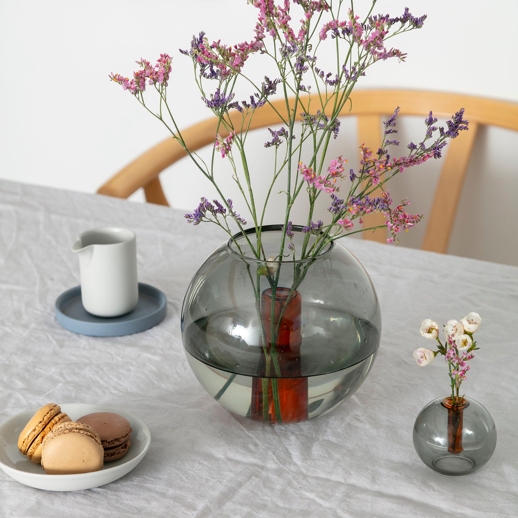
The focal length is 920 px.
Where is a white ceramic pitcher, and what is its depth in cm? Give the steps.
Position in the image: (108, 270)
Endpoints: (104, 227), (111, 316)
Size in pixels = √((111 − 104)² + (316 − 227)²) = 89 px
Actual size ≈ 8.9 cm
Distance from the camera = focal length × actual size / size in pixels = 920 × 8.9 / 89 = 92.0 cm
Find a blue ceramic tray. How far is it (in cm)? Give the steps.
Position in the image: (112, 324)
Endpoints: (56, 316), (165, 311)
Size in pixels = √((165 − 56)² + (316 − 311)²) = 109 px
Actual size ≈ 11.0 cm
Distance from the camera = focal length × actual size / size in pixels = 920 × 11.0 / 109 = 92.8 cm
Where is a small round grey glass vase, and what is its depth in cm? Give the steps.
Position in the image: (454, 436)
Endpoints: (414, 429), (495, 444)
Size in pixels = √((495 − 414)² + (444 − 429)²) = 82 px
Actual size ≈ 6.2 cm
Distance from the camera = focal length × actual size / size in pixels = 920 × 6.2 / 82 = 69.6 cm
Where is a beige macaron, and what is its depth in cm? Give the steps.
Position in the image: (72, 449)
Endpoints: (41, 453), (101, 446)
Size in pixels = √((101 − 41)² + (453 − 446)²) = 60 px
Actual size ≈ 4.4 cm
Distance from the camera = focal length × actual size / size in pixels = 920 × 4.4 / 60 = 67.5 cm
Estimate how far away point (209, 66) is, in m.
0.669
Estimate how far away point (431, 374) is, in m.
0.855
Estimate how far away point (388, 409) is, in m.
0.800
